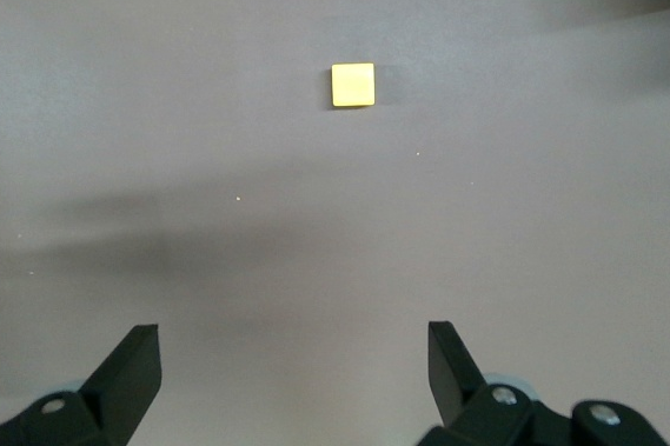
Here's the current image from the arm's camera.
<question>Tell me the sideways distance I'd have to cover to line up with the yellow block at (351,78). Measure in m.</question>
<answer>0.047 right</answer>
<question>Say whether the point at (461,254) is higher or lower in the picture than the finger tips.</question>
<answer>higher</answer>
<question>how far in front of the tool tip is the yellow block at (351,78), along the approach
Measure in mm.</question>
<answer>397</answer>
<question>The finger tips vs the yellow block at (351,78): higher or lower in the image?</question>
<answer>lower</answer>
